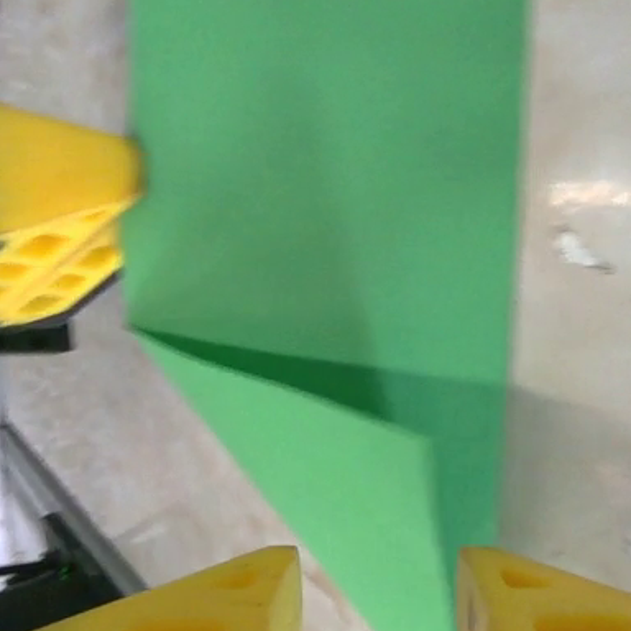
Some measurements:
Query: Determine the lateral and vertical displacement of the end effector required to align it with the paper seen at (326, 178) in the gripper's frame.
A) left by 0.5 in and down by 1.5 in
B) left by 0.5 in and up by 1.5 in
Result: B
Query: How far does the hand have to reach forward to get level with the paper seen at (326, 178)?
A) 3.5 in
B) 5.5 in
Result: A
